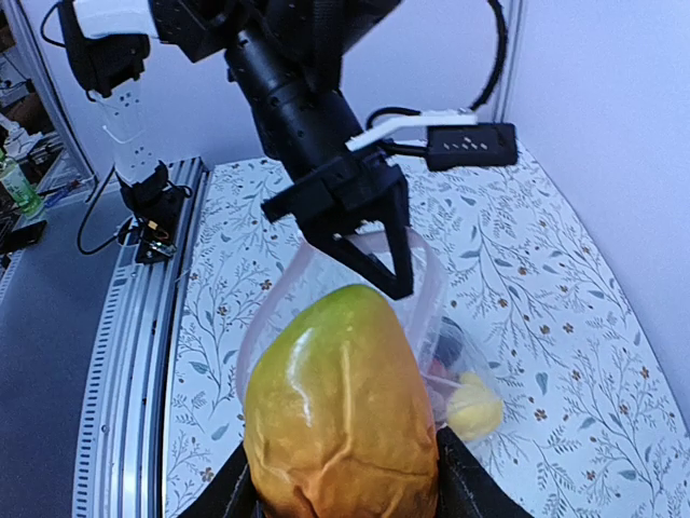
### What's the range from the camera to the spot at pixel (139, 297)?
54.1 cm

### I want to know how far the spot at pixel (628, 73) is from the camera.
39.6 cm

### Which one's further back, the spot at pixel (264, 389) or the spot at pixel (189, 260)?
the spot at pixel (189, 260)

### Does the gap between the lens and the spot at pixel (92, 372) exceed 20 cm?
yes

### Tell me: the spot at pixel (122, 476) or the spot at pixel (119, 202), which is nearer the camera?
the spot at pixel (122, 476)

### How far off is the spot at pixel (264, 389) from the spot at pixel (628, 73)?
62.9 cm

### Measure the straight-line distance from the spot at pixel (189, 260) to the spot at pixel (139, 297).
10.7 cm

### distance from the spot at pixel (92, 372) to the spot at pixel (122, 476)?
17.5 cm

